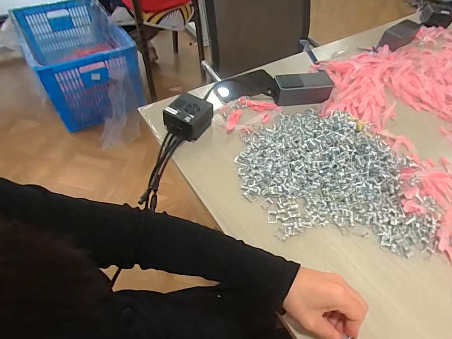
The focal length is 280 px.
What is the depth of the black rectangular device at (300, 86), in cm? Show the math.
Endpoints: (274, 91), (333, 85)
Actual size: about 13.7 cm
Apparent size = sqrt((333 - 274)^2 + (91 - 85)^2) = 59 px
Distance = focal length * actual size / apparent size = 280 * 13.7 / 59 = 65.0 cm
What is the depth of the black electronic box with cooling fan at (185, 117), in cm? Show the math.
Endpoints: (166, 106), (208, 127)
Actual size: about 9.4 cm
Apparent size = sqrt((208 - 166)^2 + (127 - 106)^2) = 47 px
Distance = focal length * actual size / apparent size = 280 * 9.4 / 47 = 56.0 cm
